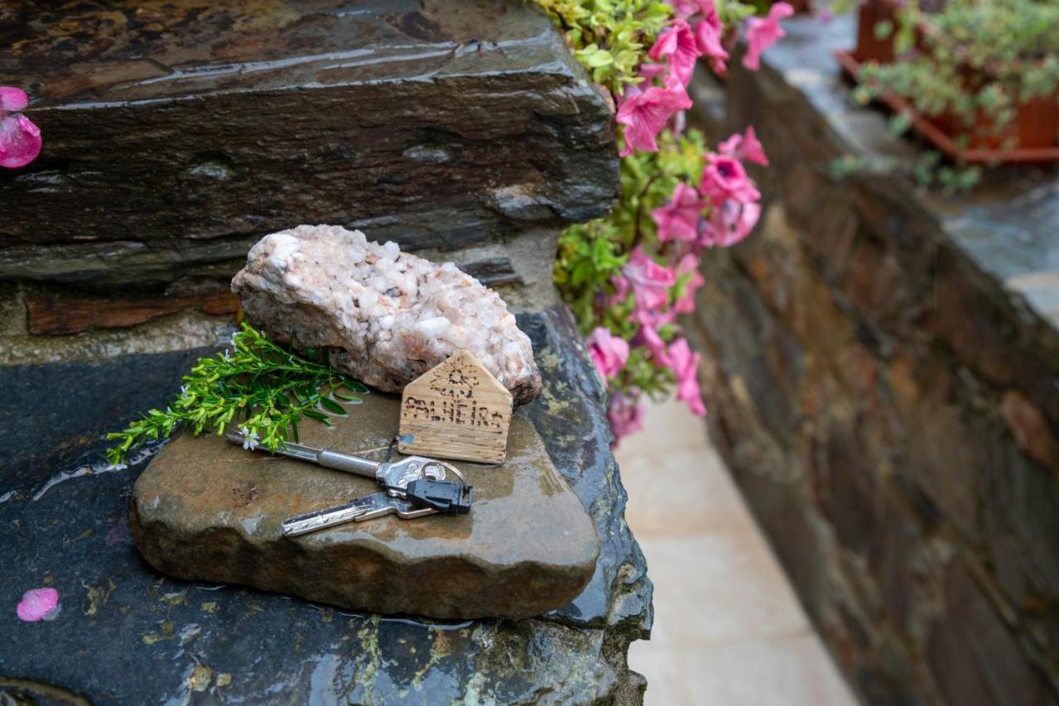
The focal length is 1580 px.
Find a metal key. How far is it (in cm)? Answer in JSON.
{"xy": [364, 465], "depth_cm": 63.9}
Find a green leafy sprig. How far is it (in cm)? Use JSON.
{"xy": [246, 396], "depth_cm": 66.9}
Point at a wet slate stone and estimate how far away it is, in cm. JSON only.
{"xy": [374, 555], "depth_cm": 61.5}
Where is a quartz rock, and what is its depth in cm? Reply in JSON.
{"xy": [380, 309], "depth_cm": 67.6}
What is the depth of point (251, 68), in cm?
74.8
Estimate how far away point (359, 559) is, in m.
0.618
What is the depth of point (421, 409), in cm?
65.2
